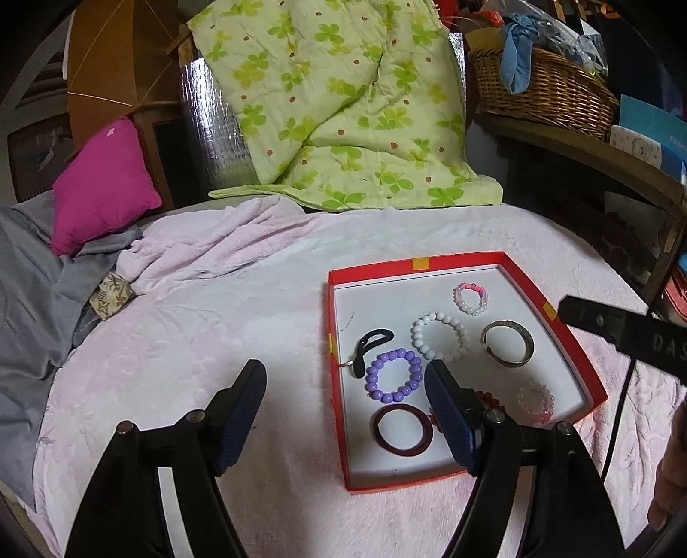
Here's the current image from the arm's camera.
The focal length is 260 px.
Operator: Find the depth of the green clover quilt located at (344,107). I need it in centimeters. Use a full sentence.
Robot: The image puts the green clover quilt located at (344,107) at a depth of 68.2 cm.
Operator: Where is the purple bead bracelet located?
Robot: In the red-rimmed box
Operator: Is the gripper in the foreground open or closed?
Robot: The gripper is open.
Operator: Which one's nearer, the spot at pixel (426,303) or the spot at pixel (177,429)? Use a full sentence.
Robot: Depth-wise, of the spot at pixel (426,303) and the spot at pixel (177,429), the nearer is the spot at pixel (177,429).
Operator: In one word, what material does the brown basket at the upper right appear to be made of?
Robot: Wicker
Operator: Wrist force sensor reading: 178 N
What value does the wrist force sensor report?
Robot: The wrist force sensor reports 178 N.
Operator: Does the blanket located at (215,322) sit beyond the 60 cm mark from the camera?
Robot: no
